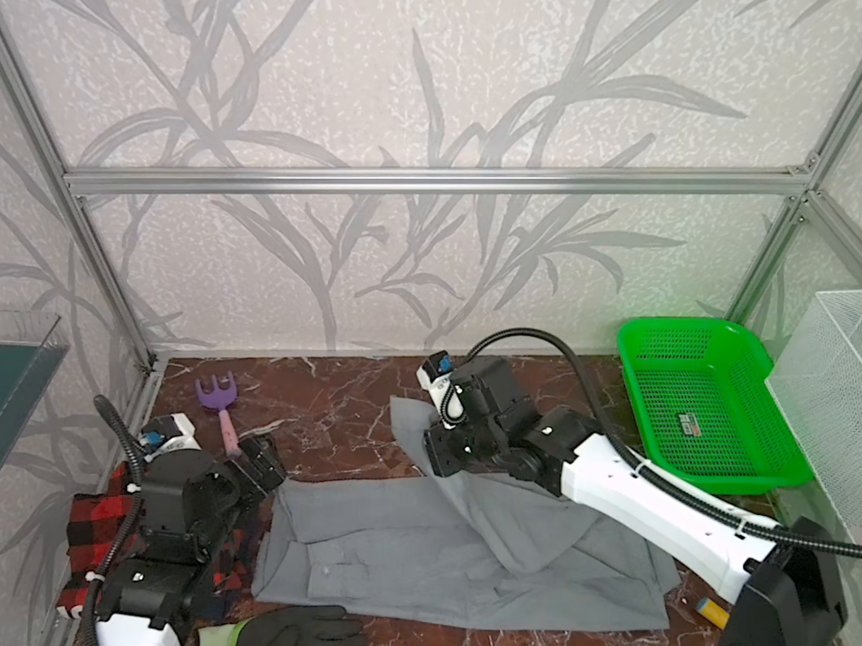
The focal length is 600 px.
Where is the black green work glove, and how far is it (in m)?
(306, 637), 0.858 m
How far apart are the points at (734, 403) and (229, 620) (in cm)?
99.7
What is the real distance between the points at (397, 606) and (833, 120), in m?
0.989
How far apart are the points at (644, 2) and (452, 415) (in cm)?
61.5
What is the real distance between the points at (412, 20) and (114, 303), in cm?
72.4
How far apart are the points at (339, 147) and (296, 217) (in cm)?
15.4
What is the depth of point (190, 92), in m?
0.884
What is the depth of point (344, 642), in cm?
87.3
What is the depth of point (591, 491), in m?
0.569
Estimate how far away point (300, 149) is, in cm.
94.8
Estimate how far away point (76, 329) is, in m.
1.050
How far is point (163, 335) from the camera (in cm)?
125.0
